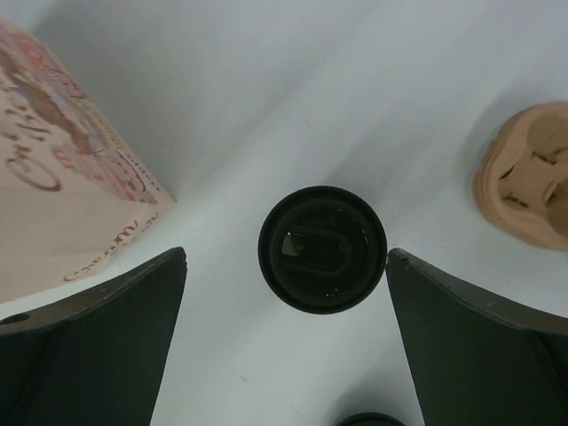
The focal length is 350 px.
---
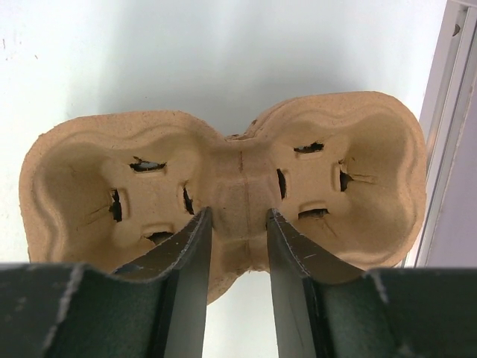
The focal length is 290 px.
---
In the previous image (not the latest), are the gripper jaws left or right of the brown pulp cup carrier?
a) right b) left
b) left
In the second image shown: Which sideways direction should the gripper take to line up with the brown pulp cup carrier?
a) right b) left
b) left
